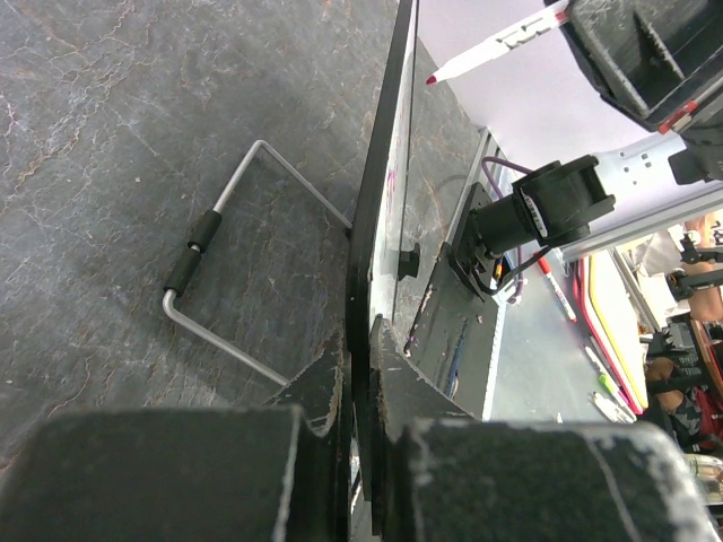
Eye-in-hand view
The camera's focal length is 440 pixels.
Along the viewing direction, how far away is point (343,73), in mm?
458 mm.
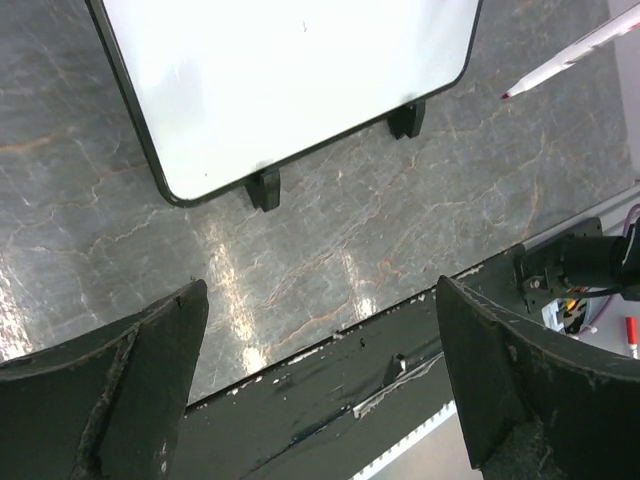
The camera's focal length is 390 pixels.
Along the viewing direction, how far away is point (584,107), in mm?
543 mm.
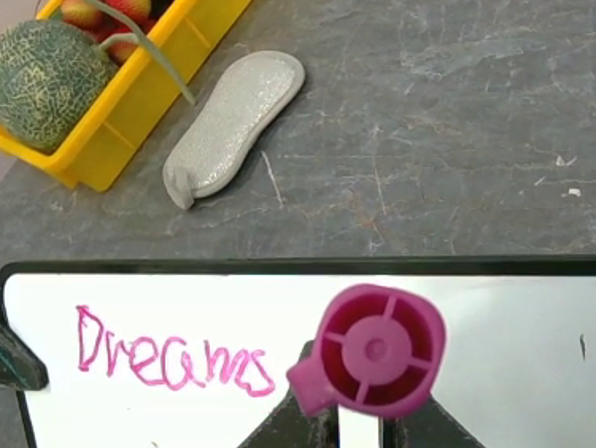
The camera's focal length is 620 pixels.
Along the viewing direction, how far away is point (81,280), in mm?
281 mm.
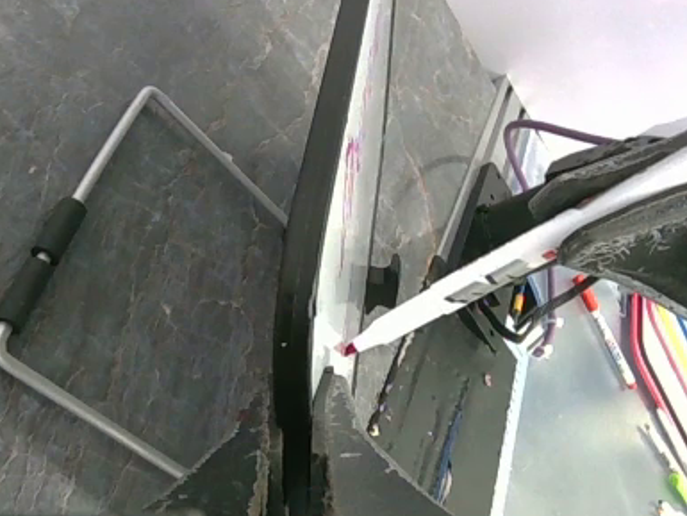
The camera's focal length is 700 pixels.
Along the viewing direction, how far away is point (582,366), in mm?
676 mm.
